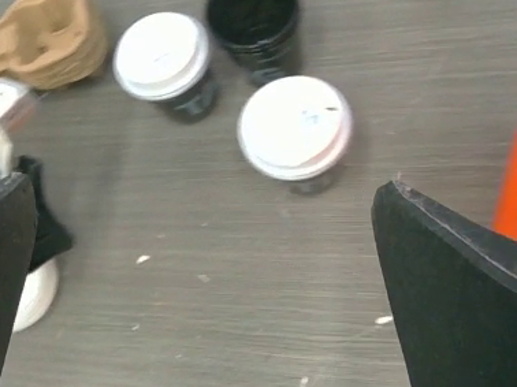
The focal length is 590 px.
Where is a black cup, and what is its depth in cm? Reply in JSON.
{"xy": [252, 6], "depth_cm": 58.4}
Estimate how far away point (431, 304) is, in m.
0.110
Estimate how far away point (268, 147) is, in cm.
47.2
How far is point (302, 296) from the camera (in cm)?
51.5
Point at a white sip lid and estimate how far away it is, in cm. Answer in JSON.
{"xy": [296, 122], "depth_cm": 47.4}
